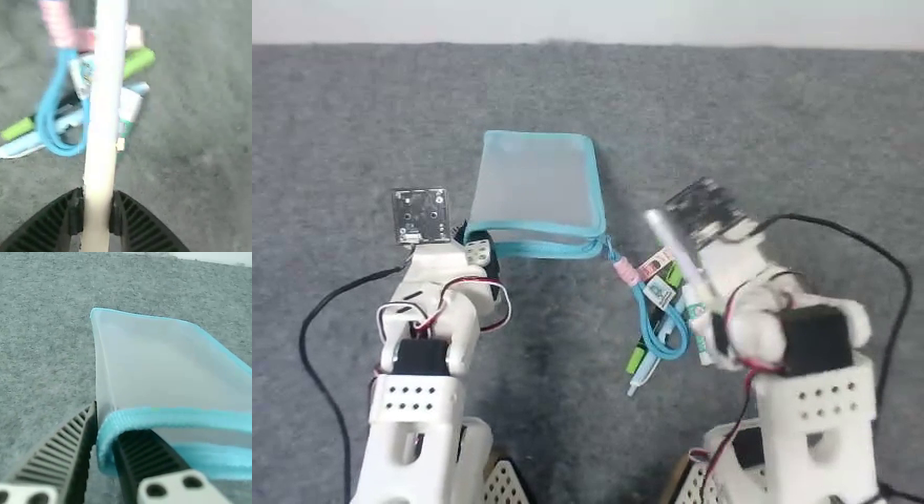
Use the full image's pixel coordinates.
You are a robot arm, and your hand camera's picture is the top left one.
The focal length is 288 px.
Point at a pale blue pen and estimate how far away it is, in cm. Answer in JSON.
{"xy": [13, 149], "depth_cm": 22.9}
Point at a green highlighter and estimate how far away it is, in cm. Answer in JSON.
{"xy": [135, 62], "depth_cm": 23.6}
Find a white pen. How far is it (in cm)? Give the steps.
Position in the image: (102, 96)
Opposite edges: (86, 147), (116, 149)
Span in the image = √((116 − 86)² + (149 − 147)²) = 30 px
Real span ≈ 1.4 cm
Depth = focal length × real span / span in the image = 288 × 1.4 / 30 = 13.4 cm
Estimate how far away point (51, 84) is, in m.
0.233
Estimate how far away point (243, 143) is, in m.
0.265
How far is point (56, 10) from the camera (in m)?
0.219
